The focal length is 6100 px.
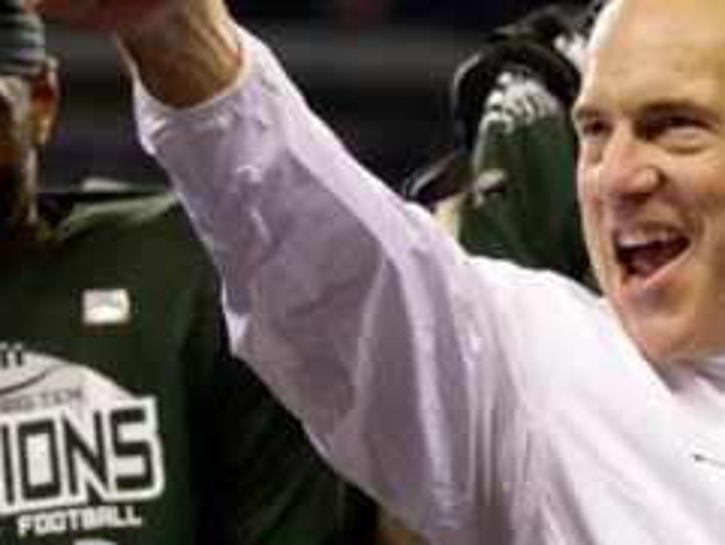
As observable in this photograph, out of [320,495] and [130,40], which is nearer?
[130,40]

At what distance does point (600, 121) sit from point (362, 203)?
3.15ft

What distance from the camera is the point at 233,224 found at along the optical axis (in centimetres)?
656

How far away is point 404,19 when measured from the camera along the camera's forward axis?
8138mm

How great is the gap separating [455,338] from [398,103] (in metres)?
1.12

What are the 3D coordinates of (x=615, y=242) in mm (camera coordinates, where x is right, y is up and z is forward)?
(312, 37, 7529)

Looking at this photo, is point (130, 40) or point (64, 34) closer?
point (130, 40)

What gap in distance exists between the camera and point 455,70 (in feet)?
26.6

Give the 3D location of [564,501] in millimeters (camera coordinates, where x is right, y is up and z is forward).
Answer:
(243, -276, 7360)

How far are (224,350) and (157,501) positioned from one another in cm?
21

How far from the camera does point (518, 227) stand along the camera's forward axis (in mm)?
7936

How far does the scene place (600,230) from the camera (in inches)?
298

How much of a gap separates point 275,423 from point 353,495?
14 cm

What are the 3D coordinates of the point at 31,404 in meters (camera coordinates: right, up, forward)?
(-0.43, -0.17, 8.01)

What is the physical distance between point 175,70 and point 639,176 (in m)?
1.15

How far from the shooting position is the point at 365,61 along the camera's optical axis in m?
8.08

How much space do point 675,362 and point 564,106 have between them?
1.78 feet

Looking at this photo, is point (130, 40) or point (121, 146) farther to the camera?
point (121, 146)

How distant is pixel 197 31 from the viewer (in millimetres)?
6387

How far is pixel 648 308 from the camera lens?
7505 millimetres

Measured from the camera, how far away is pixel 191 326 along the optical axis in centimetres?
798
